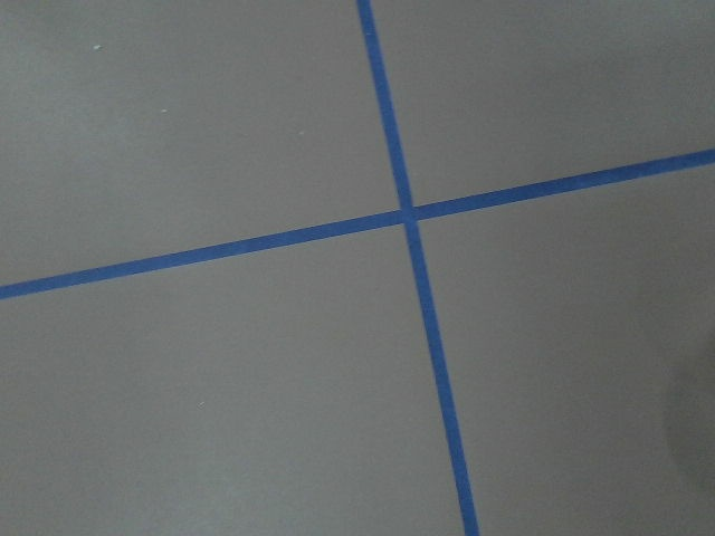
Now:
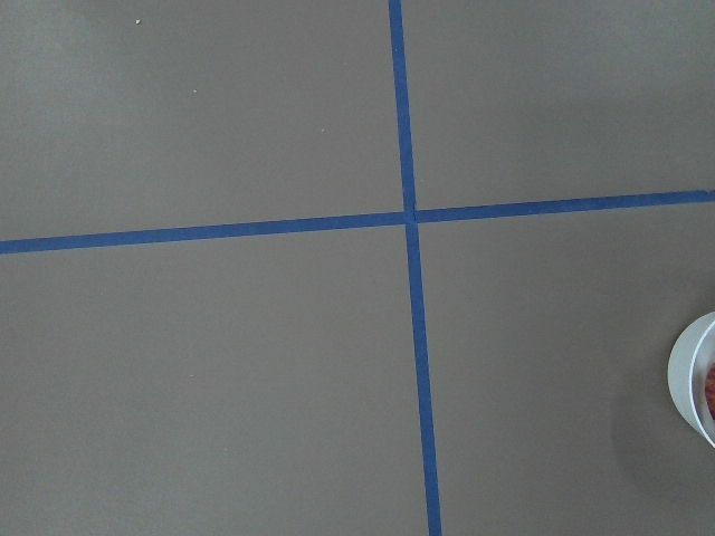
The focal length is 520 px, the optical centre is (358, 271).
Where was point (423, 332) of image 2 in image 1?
[436, 338]
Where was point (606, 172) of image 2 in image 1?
[625, 137]
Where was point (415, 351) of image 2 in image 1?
[428, 360]
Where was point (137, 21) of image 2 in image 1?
[97, 47]
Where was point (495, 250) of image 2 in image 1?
[506, 240]
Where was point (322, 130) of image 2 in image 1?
[301, 132]
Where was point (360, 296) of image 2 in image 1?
[363, 307]
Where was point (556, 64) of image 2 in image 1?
[555, 20]
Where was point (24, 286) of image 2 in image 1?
[22, 333]
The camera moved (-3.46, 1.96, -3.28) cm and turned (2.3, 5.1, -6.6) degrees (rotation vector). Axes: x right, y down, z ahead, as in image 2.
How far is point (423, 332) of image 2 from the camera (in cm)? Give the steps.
Same point in image 1: (436, 338)
Lens distortion: small
Corrected for the turn = (436, 338) rotated by (-2.3, -5.1, 6.6) degrees = (380, 365)
Disparity in x = 380 − 423 = -43 px
Pixels from centre = 380 − 358 = 22 px
Depth = (focal length × move right − pixels from centre × move ahead) ÷ disparity = (520 × (-3.46) − 22 × (-3.28)) ÷ (-43) = (-1799.2 − (-72.16)) ÷ (-43) = -1727.04 ÷ (-43) = 40.2 cm
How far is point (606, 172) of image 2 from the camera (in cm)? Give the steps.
Same point in image 1: (625, 137)
Lens distortion: small
Corrected for the turn = (625, 137) rotated by (-2.3, -5.1, 6.6) degrees = (579, 191)
Disparity in x = 579 − 606 = -27 px
Pixels from centre = 579 − 358 = 221 px
Depth = (focal length × move right − pixels from centre × move ahead) ÷ disparity = (520 × (-3.46) − 221 × (-3.28)) ÷ (-27) = (-1799.2 − (-724.88)) ÷ (-27) = -1074.32 ÷ (-27) = 39.8 cm
